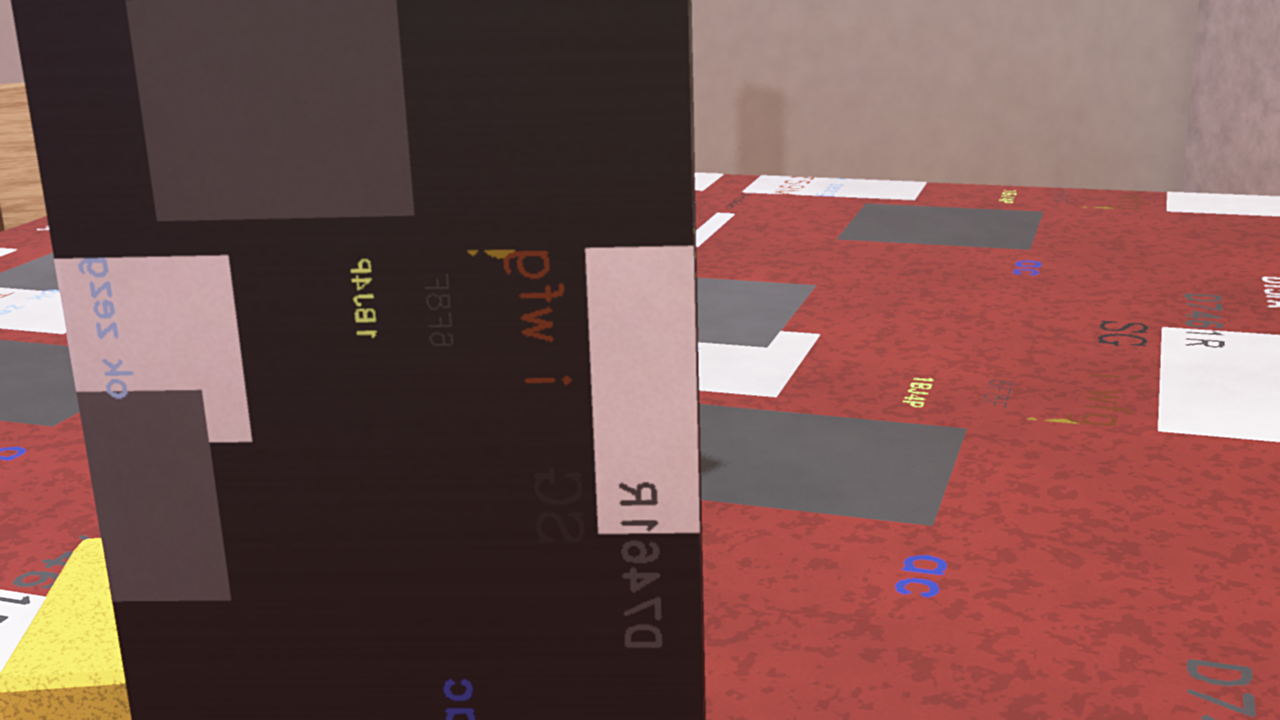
The camera's distance to the spot at (253, 238) comes out to 0.196 m.
The camera's distance to the spot at (139, 191) comes out to 0.195 m.
The camera's distance to the spot at (35, 197) comes out to 1.852 m.
The camera's distance to the spot at (268, 407) comes out to 0.204 m.
